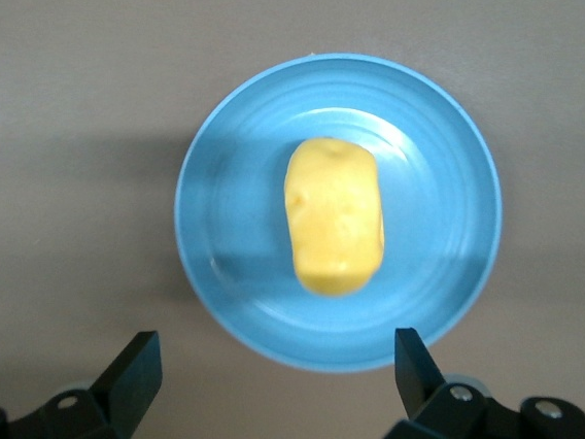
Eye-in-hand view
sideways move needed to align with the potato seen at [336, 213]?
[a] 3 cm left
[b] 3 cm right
b
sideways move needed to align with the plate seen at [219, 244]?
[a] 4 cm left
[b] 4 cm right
a
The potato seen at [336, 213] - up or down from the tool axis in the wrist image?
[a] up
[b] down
a
